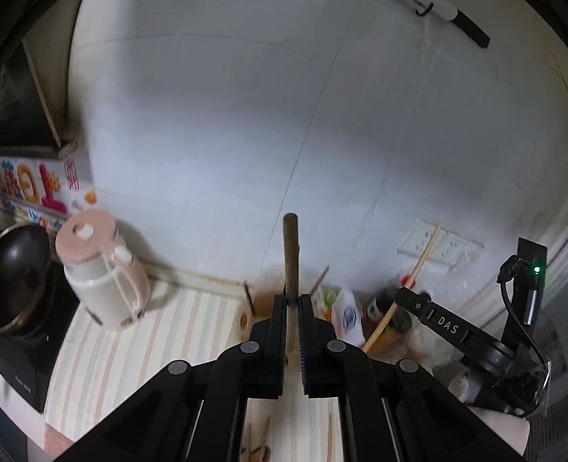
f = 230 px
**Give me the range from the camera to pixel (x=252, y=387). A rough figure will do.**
6 centimetres.

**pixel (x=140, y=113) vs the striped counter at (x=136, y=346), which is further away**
The striped counter at (x=136, y=346).

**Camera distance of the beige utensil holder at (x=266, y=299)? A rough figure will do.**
32 centimetres.

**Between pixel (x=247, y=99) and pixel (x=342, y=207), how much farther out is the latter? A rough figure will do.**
11 centimetres.

